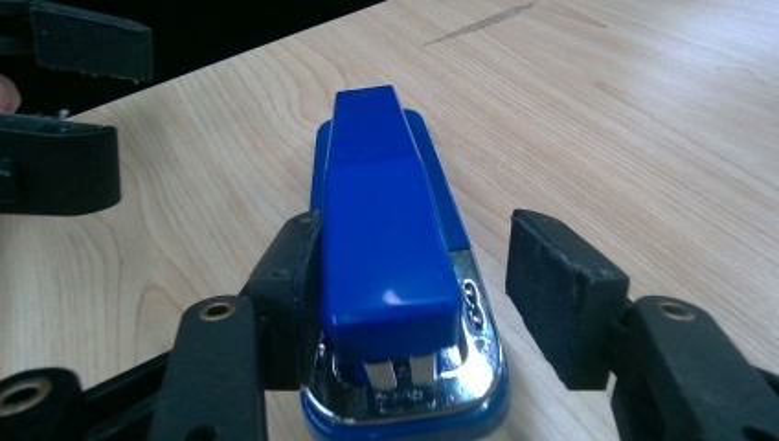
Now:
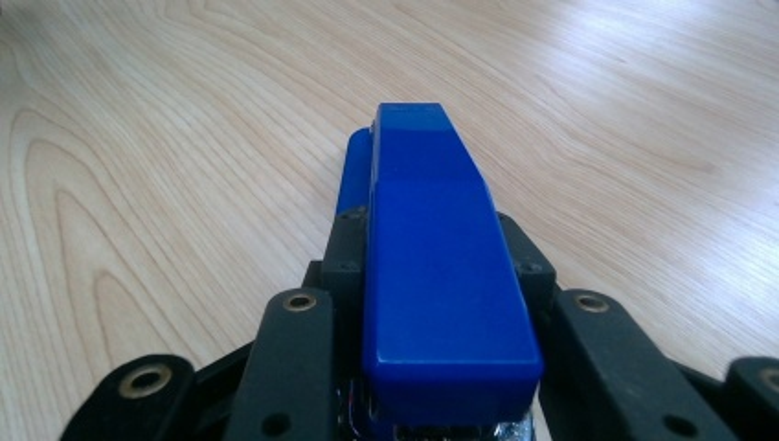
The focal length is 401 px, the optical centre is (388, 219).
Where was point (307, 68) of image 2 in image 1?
[506, 208]
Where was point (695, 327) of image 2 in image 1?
out of view
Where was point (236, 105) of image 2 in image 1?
hidden
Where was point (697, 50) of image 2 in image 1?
out of view
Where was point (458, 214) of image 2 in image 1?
on the gripper
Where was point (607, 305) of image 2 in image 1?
on the gripper
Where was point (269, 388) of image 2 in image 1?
on the gripper
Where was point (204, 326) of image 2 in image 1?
out of view
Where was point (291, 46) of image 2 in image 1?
[472, 165]
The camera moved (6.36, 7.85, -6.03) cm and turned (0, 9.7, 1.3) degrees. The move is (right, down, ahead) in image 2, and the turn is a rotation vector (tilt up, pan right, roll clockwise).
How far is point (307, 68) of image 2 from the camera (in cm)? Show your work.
Match in image 1: (506, 208)
Lens distortion: small
Without the rotation = (506, 208) rotated by (0, -9.7, -1.3) degrees = (435, 207)
Parallax in y = 207 - 68 = 139 px
Pixels from centre = 207 - 219 = -12 px
Depth = (focal length * move down - pixels from centre * move ahead) / parallax = (401 * 7.85 - (-12) * (-6.03)) / 139 = (3147.85 - 72.36) / 139 = 3075.49 / 139 = 22.1 cm
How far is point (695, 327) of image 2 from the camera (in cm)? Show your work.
Match in image 1: out of view, so can't triangulate
Depth by eye: about 12.9 cm
